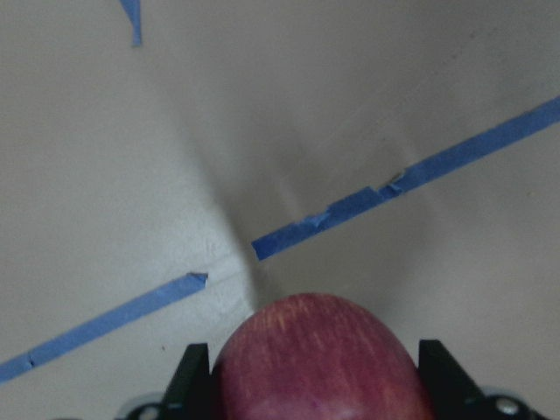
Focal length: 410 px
How far from the camera would you say pixel (501, 297) is?
approximately 18.9 centimetres
How distant is pixel (532, 14) from pixel (168, 368)?
approximately 22.4 centimetres
31 centimetres: is pixel (107, 169) farther than that from the camera?
no
